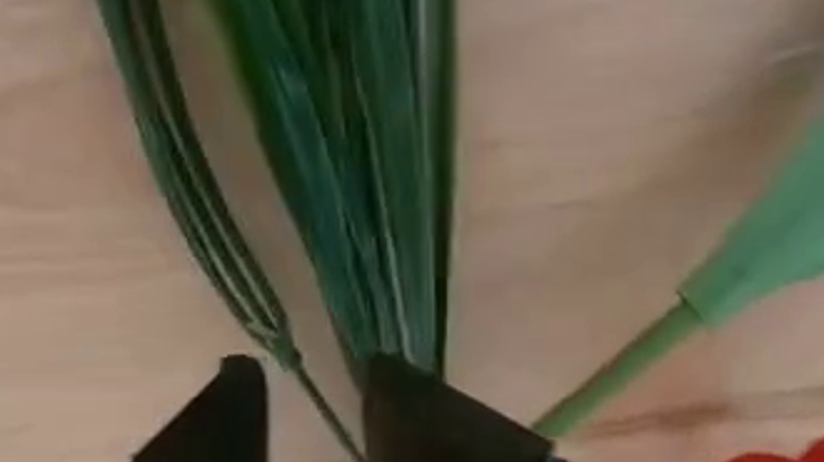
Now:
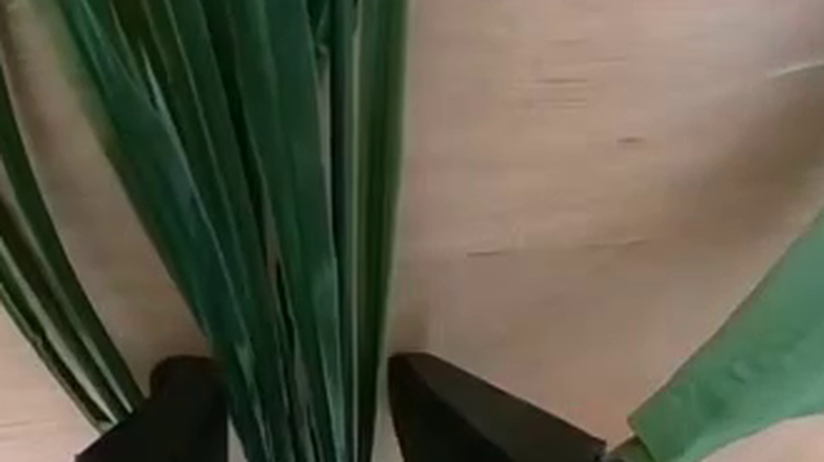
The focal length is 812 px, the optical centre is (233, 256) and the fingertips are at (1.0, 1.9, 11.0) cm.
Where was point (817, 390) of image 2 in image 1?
[812, 259]
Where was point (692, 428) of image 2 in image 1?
[726, 286]
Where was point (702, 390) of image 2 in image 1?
[730, 261]
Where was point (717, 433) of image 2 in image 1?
[745, 290]
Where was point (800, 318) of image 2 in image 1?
[794, 209]
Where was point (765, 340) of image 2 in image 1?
[770, 225]
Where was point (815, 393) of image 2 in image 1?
[810, 260]
